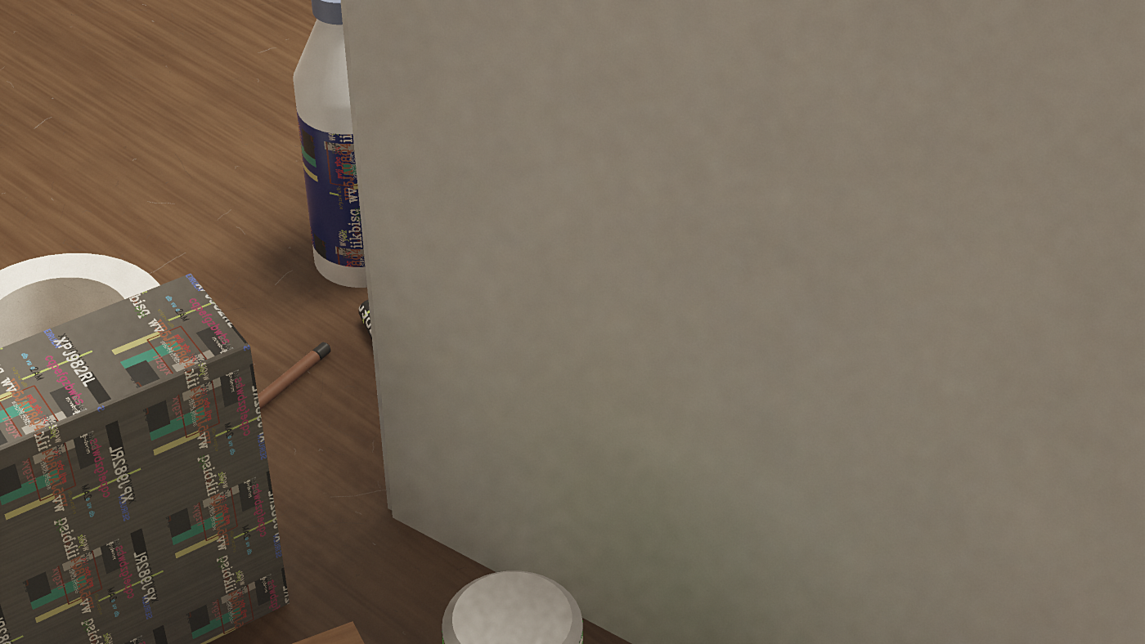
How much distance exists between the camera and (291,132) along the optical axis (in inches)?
45.47

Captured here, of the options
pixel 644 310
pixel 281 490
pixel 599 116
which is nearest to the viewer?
pixel 599 116

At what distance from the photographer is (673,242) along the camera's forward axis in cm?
68.8

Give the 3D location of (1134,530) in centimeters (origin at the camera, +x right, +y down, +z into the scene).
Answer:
(19.4, 7.2, 63.8)

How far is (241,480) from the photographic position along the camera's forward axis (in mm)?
805

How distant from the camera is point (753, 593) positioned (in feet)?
2.561

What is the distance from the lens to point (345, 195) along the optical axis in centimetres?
100.0

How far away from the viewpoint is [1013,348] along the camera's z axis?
0.623m

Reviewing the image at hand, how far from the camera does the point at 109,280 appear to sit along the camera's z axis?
973mm

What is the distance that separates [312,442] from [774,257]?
36.5 cm

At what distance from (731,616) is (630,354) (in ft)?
0.449

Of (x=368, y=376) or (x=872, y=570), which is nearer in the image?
(x=872, y=570)

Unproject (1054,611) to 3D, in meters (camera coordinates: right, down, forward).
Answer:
(0.178, 0.107, 0.683)

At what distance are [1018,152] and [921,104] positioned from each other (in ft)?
0.113

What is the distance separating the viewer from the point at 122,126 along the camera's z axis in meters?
1.160

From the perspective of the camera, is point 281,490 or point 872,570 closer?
point 872,570

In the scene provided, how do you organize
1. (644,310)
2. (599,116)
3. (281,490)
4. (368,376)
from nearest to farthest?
1. (599,116)
2. (644,310)
3. (281,490)
4. (368,376)

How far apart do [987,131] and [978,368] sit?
9.6cm

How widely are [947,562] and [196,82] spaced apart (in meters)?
0.673

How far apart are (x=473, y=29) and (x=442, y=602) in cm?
30.5

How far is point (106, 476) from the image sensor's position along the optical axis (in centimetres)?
75.7

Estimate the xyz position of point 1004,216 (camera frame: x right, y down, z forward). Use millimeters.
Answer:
(139, -34, 594)

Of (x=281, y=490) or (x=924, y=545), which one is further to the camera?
(x=281, y=490)
